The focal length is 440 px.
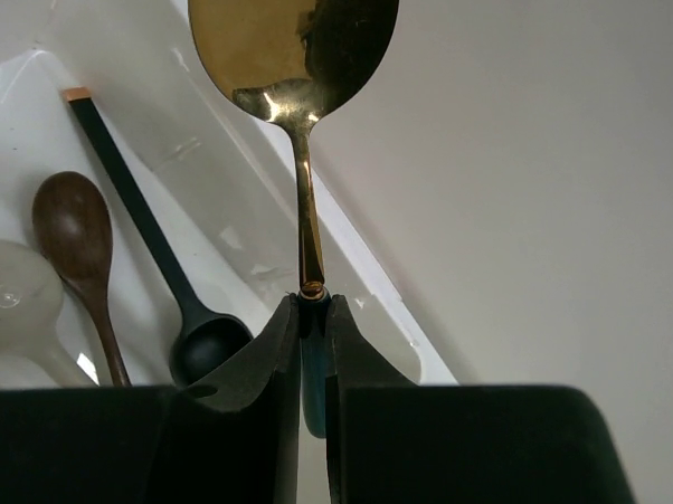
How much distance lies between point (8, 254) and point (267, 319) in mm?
148

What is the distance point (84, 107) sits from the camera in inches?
8.43

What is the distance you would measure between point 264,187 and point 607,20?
6.82 inches

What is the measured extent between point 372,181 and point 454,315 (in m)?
0.152

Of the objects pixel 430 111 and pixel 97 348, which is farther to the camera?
pixel 430 111

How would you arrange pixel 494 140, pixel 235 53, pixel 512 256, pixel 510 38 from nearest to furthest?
pixel 235 53 → pixel 510 38 → pixel 494 140 → pixel 512 256

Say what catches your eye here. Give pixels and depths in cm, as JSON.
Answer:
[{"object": "black spoon", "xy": [202, 341], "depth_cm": 23.0}, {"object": "brown spoon", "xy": [74, 229], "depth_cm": 19.4}, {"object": "pale spoon", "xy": [5, 288], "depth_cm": 17.1}, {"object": "gold spoon", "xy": [293, 34], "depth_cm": 10.6}]

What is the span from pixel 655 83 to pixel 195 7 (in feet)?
0.691

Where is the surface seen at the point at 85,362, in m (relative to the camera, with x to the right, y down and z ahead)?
(-0.118, 0.052, 0.205)

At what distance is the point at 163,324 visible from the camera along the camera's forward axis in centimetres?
23.6

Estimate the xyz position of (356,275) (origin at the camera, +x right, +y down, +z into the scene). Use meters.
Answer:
(0.010, 0.012, 0.227)

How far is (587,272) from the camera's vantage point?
0.298 metres

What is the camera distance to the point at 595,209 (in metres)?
0.264

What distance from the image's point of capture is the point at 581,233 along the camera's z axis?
0.916ft

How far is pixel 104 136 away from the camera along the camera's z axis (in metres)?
0.218

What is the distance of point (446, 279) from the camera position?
0.370 m

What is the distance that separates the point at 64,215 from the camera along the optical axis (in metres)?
0.191

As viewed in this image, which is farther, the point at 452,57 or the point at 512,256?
the point at 512,256
